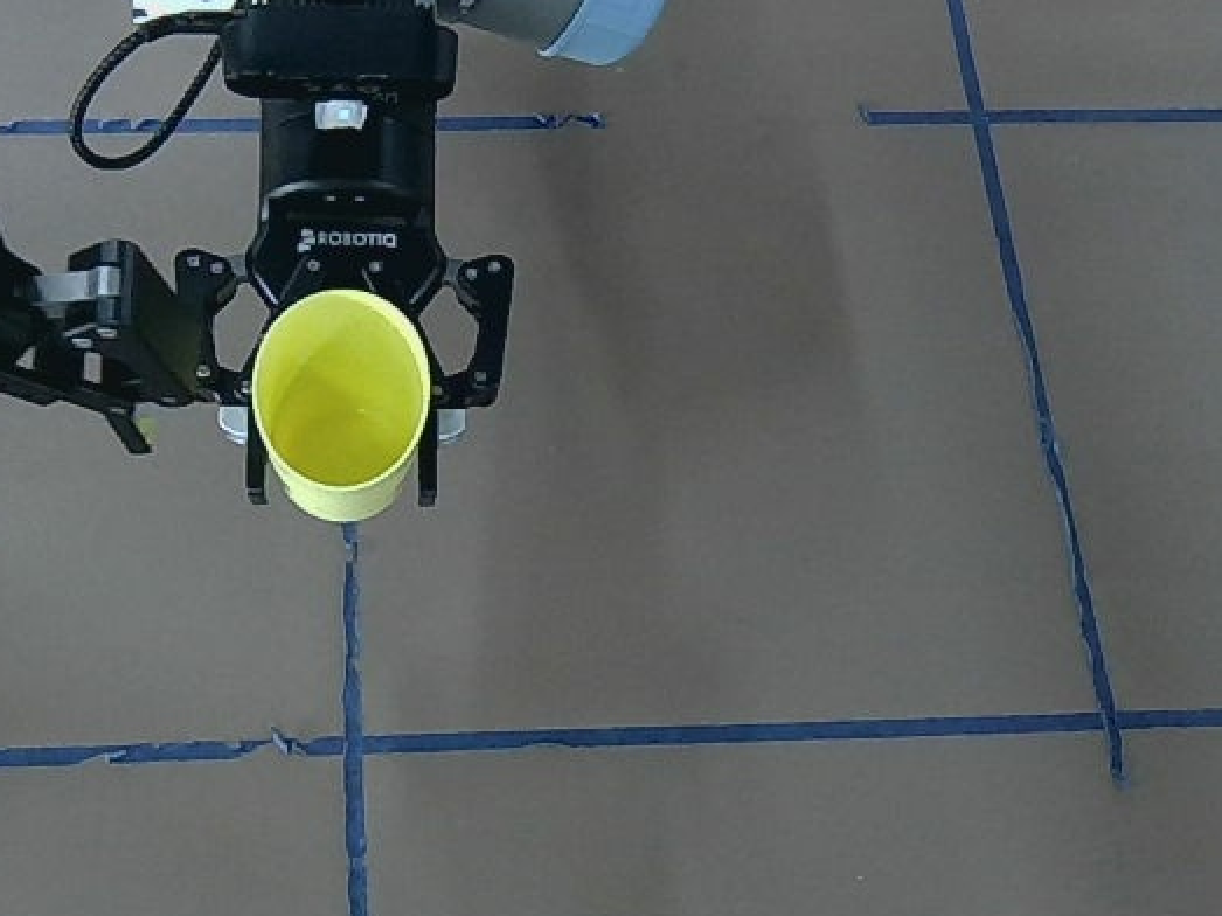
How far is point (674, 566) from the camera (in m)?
0.885
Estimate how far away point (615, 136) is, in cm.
100.4
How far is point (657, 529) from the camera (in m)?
0.892
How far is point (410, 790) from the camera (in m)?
0.823
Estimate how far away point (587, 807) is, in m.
0.825
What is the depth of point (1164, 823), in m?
0.840
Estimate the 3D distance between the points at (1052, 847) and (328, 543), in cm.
41.2
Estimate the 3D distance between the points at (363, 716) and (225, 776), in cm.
7.7
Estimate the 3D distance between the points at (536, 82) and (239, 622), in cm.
40.6
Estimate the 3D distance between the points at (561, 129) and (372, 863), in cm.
47.5
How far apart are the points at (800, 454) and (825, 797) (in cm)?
20.0
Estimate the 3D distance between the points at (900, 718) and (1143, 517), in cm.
19.7
